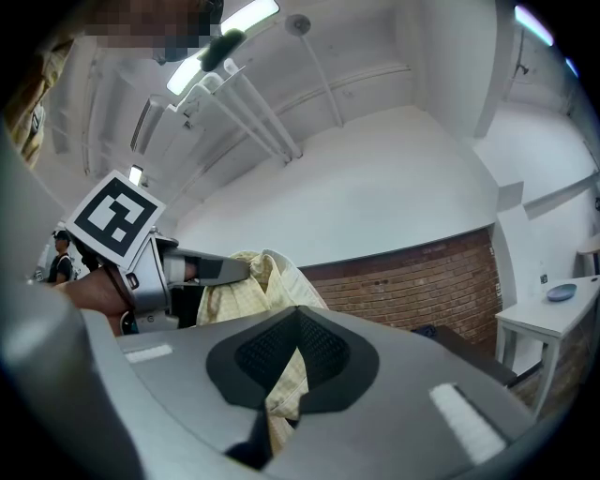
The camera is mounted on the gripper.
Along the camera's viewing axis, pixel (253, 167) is 2099 millimeters out.
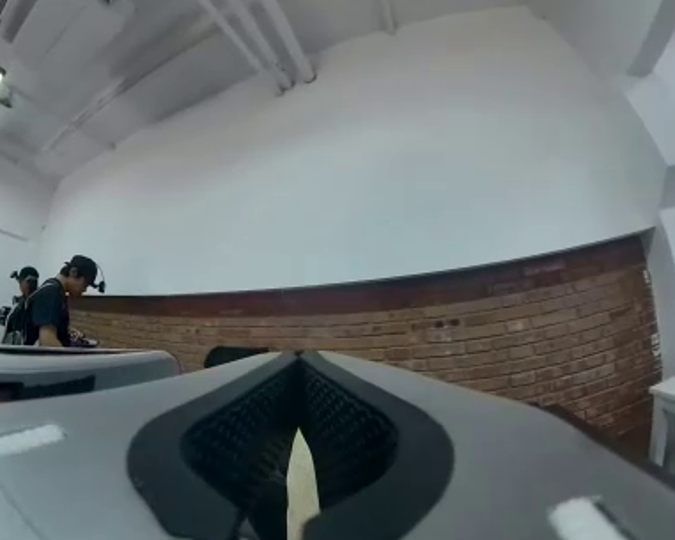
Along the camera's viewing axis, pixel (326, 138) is 1410 millimeters out.
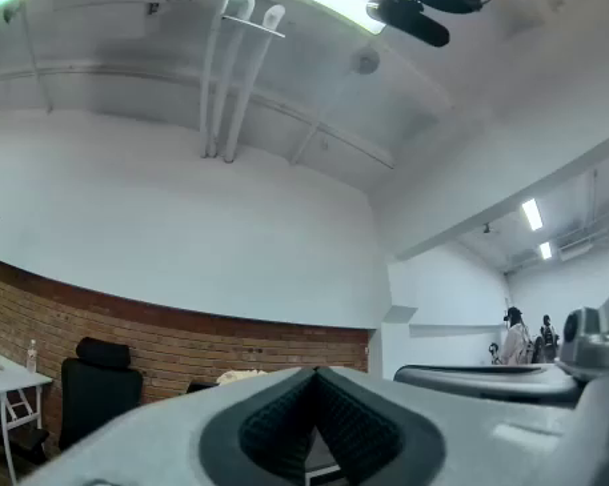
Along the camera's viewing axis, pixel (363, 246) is 2138 millimeters out.
